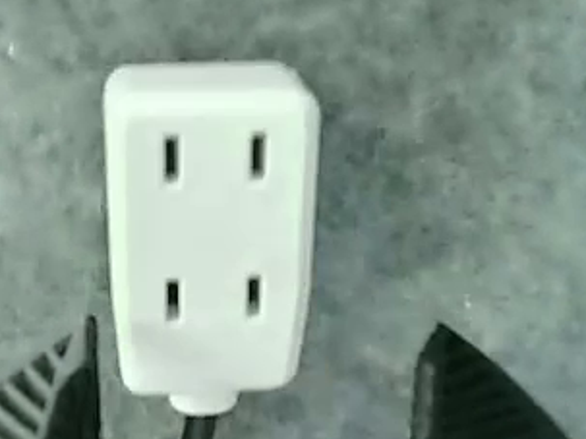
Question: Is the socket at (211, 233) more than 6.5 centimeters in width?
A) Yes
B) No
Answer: B

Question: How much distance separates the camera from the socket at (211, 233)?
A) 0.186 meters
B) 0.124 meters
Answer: B

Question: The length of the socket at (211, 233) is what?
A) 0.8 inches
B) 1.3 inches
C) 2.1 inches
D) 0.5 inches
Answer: C

